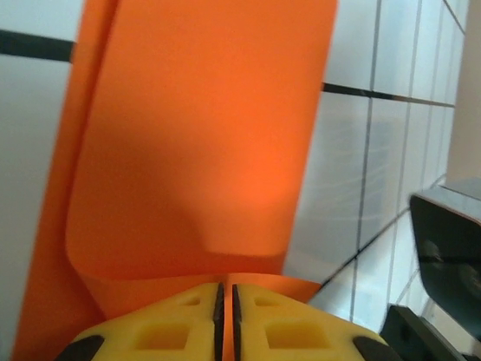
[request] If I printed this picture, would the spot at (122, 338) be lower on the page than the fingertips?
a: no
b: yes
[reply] b
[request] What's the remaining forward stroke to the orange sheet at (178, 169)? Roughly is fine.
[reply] 0.01 meters
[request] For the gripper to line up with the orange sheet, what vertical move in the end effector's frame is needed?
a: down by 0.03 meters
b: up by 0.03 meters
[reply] b
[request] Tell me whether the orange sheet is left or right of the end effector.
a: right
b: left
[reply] b
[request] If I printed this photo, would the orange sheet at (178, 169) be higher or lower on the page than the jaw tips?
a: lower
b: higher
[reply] b
